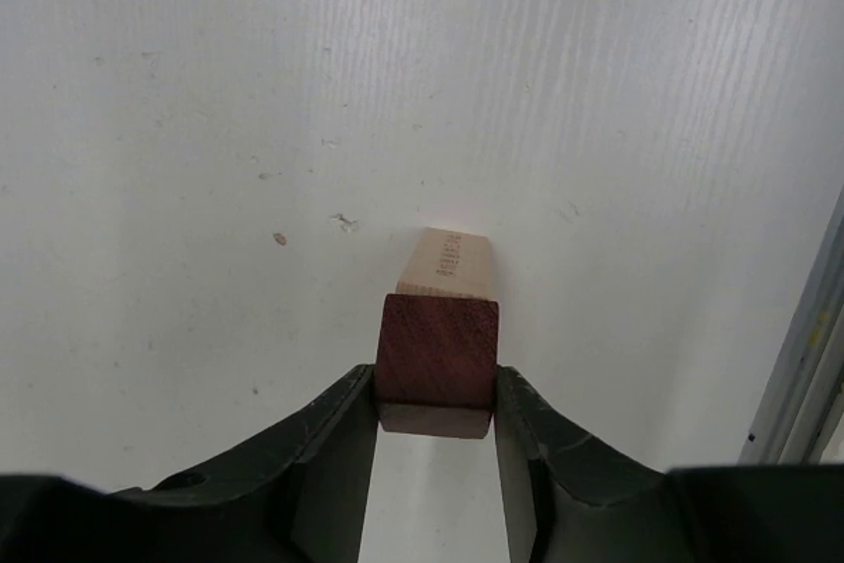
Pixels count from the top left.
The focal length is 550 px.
Please tell me the depth of the dark reddish-brown block as seen from the camera. Measure in millimeters.
138 millimeters.
